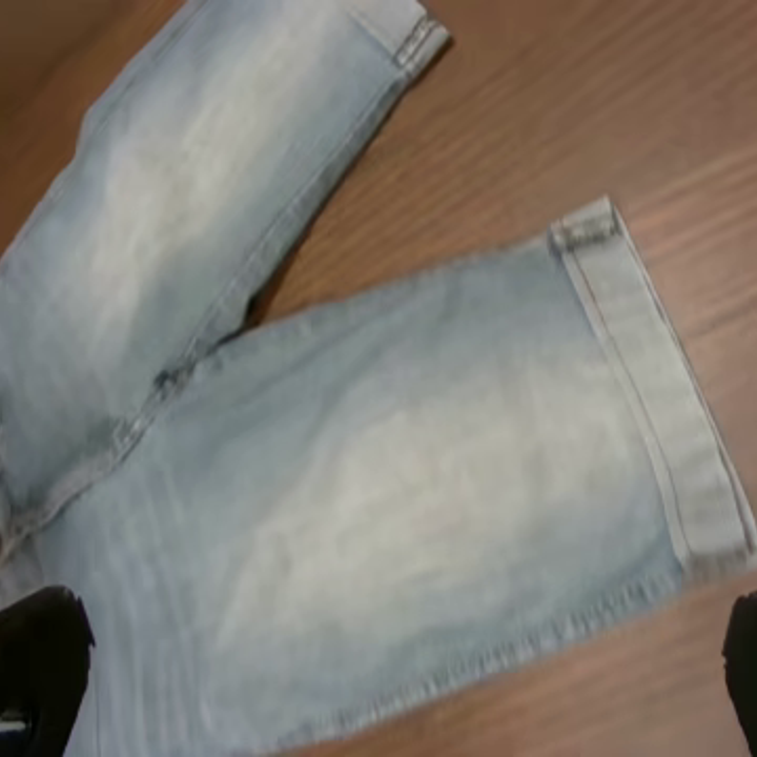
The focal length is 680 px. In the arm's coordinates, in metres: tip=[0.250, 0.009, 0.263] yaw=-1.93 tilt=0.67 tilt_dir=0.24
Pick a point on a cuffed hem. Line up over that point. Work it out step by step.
Cuffed hem: pixel (713, 528)
Spot straight below the gripper: (627, 499)
Offset right in the image ~ 0.040 m
Offset up in the image ~ -0.013 m
Image right, in the arm's axes = (cos(yaw), sin(yaw)) = (cos(-1.93), sin(-1.93)) = (-0.352, -0.936)
Image up, in the arm's axes = (-sin(yaw), cos(yaw)) = (0.936, -0.352)
Move = offset right * image right + offset up * image up = 0.040 * (-0.352, -0.936) + (-0.013) * (0.936, -0.352) = (-0.026, -0.033) m
New position = tip + move = (0.250, 0.009) + (-0.026, -0.033) = (0.224, -0.024) m
Distance to move = sqrt((-0.026)**2 + (-0.033)**2) = 0.042 m
Lined up before the move (within 0.02 m)? 0.042 >= 0.02, so no
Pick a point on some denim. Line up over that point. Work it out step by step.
Denim: pixel (354, 501)
Spot straight below the gripper: (627, 499)
Offset right in the image ~ -0.159 m
Offset up in the image ~ -0.007 m
Image right, in the arm's axes = (cos(yaw), sin(yaw)) = (cos(-1.93), sin(-1.93)) = (-0.352, -0.936)
Image up, in the arm's axes = (-sin(yaw), cos(yaw)) = (0.936, -0.352)
Move = offset right * image right + offset up * image up = -0.159 * (-0.352, -0.936) + (-0.007) * (0.936, -0.352) = (0.049, 0.151) m
New position = tip + move = (0.250, 0.009) + (0.049, 0.151) = (0.299, 0.160) m
Distance to move = sqrt(0.049**2 + 0.151**2) = 0.159 m
Lined up before the move (within 0.02 m)? 0.159 >= 0.02, so no
